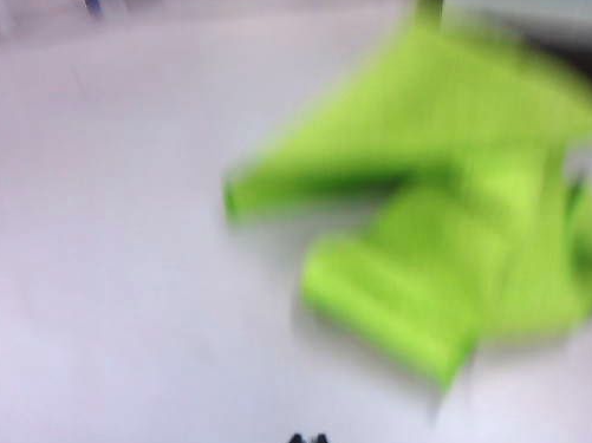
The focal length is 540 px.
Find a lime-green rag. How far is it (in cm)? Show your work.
Pixel: (488, 246)
Endpoints: (352, 80), (570, 328)
Span in pixels = √((570 − 352)² + (328 − 80)²) = 330 px
True span ≈ 13.9 cm
Depth = focal length × true span / span in pixels = 540 × 13.9 / 330 = 22.7 cm
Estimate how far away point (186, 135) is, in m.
0.343
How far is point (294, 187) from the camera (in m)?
0.289
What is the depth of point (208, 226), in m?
0.284
